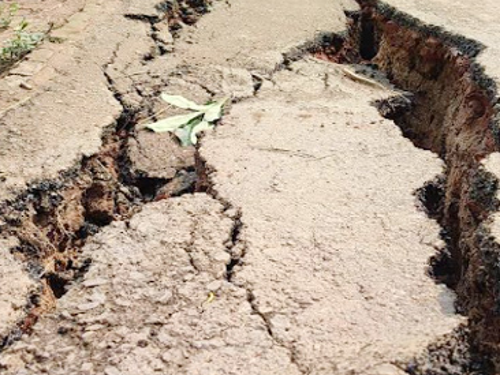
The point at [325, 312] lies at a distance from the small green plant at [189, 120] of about ninety centimetres.
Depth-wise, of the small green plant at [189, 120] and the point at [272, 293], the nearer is the point at [272, 293].
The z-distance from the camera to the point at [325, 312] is one hundred twenty-seven centimetres.
